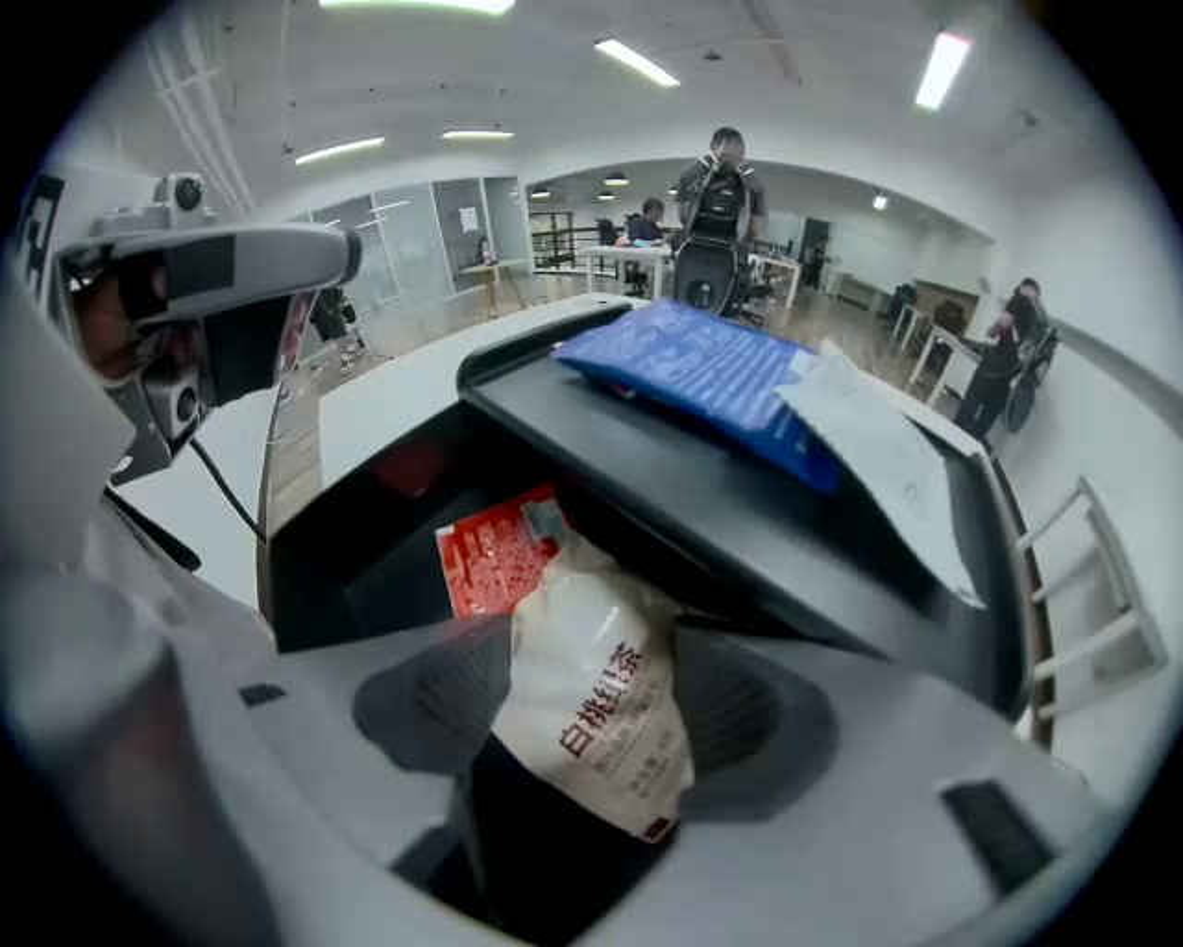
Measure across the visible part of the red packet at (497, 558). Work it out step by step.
True size ≈ 6.7 cm
Edges: (446, 580), (571, 529)
Apparent size = √((571 - 446)² + (580 - 529)²) = 135 px
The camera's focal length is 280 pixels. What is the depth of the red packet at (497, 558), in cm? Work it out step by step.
Distance from the camera = focal length · true size / apparent size = 280 · 6.7 / 135 = 13.9 cm
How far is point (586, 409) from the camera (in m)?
0.105
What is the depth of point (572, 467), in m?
0.089
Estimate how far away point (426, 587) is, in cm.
12.1
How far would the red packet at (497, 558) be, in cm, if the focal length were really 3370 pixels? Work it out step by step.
Distance from the camera = focal length · true size / apparent size = 3370 · 6.7 / 135 = 167.3 cm
